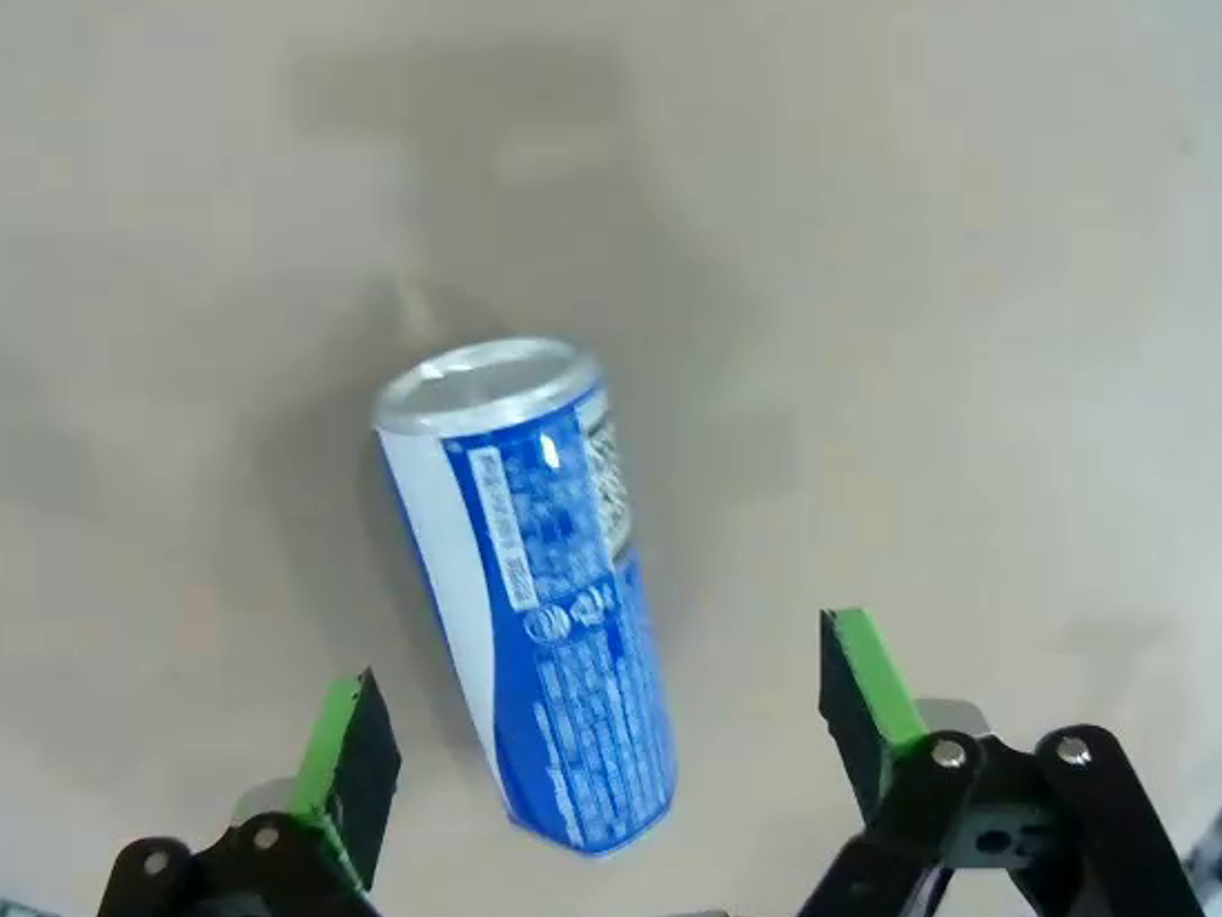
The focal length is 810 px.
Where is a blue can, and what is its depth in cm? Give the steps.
Location: (530, 617)
Edge pixels: (443, 629), (640, 566)
Span in pixels = sqrt((640 - 443)^2 + (629 - 566)^2) = 207 px
Actual span: about 4.9 cm
Depth = focal length * actual span / span in pixels = 810 * 4.9 / 207 = 19.2 cm
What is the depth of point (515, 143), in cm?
18.9
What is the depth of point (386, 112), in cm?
18.0
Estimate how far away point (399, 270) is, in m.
0.193
